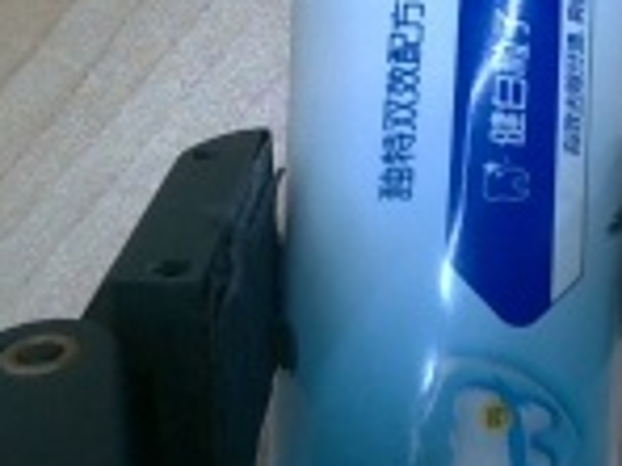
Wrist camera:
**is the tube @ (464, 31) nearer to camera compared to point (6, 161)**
yes

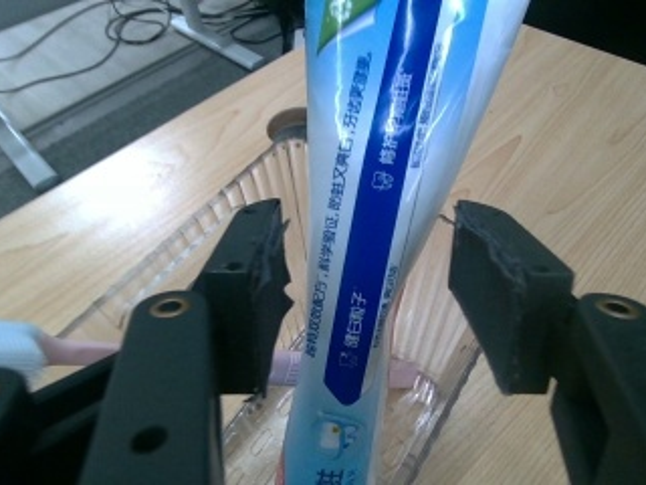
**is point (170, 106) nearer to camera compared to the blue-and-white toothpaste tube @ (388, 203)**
no

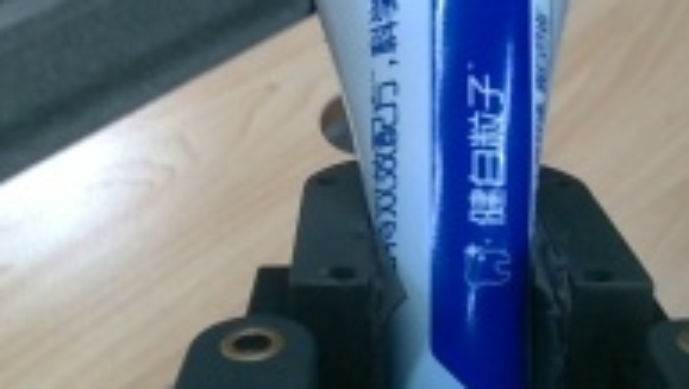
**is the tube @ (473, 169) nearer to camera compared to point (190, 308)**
yes

